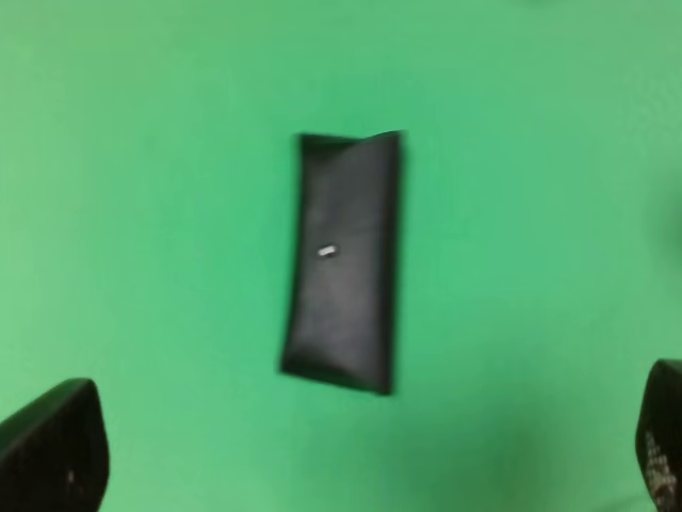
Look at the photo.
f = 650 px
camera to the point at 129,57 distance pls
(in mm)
420 millimetres.
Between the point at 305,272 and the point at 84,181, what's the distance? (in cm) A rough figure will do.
About 15 centimetres.
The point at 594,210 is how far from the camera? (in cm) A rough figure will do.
Roughly 50 centimetres from the viewpoint.
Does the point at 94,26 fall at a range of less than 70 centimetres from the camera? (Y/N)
Y.
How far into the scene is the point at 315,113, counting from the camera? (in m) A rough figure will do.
That's 0.45 metres.
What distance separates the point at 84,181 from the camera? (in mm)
I'd say 402 millimetres.
